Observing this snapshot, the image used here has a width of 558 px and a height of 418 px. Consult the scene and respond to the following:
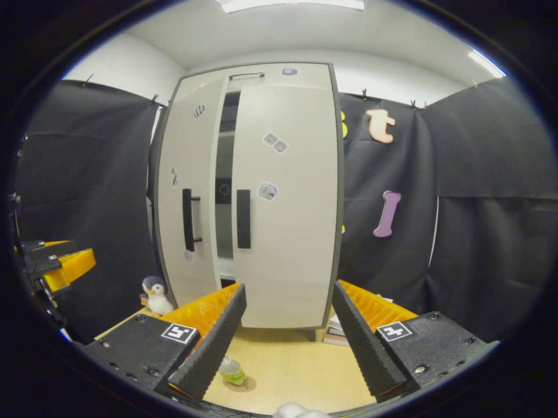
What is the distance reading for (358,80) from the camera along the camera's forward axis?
923 mm

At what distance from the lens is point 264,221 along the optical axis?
443 millimetres

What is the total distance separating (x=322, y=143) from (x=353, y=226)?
717 mm

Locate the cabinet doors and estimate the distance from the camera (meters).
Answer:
[283, 203], 0.439 meters

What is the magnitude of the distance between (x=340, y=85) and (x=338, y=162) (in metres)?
1.016

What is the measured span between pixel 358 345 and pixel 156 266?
4.896ft

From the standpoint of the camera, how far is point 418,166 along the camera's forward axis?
35.28 inches

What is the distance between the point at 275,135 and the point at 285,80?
0.240 m

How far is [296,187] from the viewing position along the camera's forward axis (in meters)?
0.436

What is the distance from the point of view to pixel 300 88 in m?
0.419

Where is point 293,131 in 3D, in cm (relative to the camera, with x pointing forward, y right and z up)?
(42.5, 3.4, 21.8)

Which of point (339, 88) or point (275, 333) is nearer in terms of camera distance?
point (275, 333)

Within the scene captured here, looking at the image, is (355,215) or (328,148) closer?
(328,148)

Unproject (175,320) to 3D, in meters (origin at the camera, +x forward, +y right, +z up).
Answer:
(0.077, -0.061, -0.072)

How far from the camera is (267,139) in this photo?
16.79 inches

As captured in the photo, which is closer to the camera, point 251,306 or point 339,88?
point 251,306

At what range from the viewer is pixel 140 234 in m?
1.028

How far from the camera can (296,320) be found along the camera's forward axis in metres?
0.472
